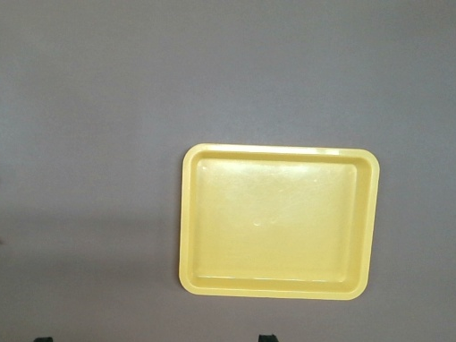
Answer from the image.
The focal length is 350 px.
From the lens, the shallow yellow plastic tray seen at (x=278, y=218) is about 624 millimetres away.
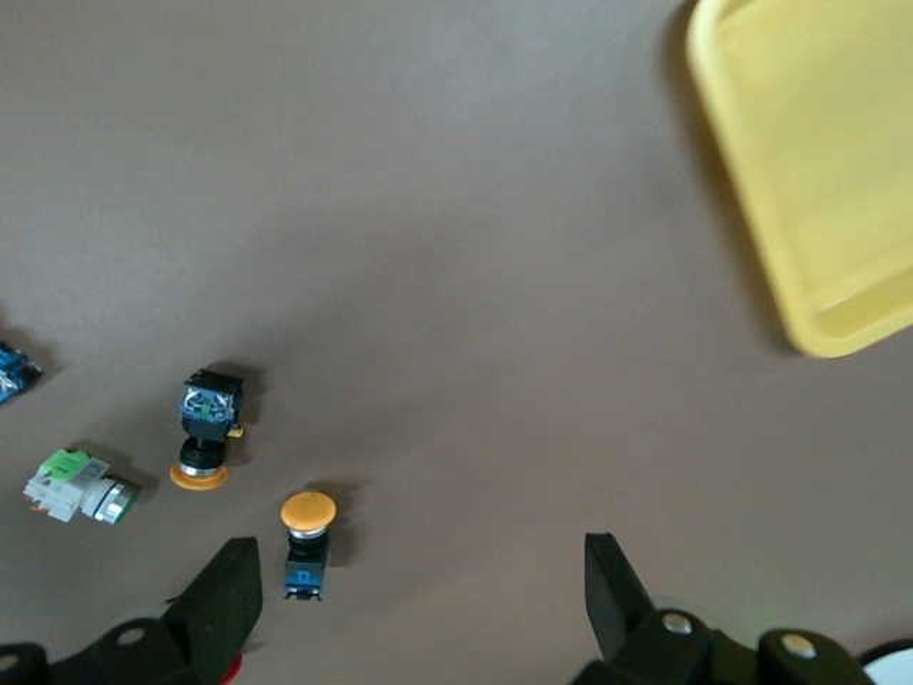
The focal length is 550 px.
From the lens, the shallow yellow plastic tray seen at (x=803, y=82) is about 351 millimetres away.
